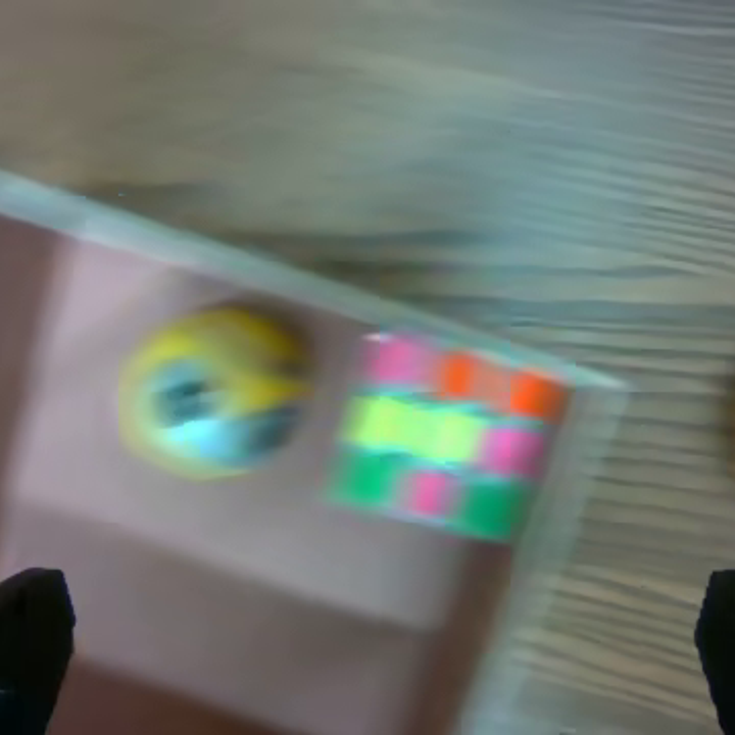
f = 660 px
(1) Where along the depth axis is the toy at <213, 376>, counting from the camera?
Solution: About 216 millimeters.
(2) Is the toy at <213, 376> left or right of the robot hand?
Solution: Left.
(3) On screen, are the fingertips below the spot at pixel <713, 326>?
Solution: Yes.
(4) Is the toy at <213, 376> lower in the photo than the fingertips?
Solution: No.
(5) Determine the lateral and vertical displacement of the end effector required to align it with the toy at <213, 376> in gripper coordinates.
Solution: Left by 53 millimeters / down by 22 millimeters.
